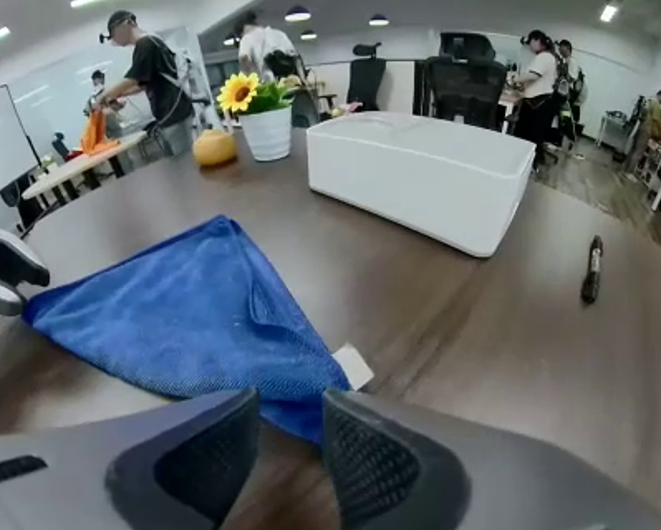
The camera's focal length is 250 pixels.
What's the depth to pixel (x=391, y=390) in centimetres? 14.6 centimetres
Which lies at a shorter distance from the camera: pixel (x=476, y=81) or the towel at (x=189, y=310)? the towel at (x=189, y=310)
Is the camera closer to pixel (x=128, y=390) than to pixel (x=448, y=305)? yep
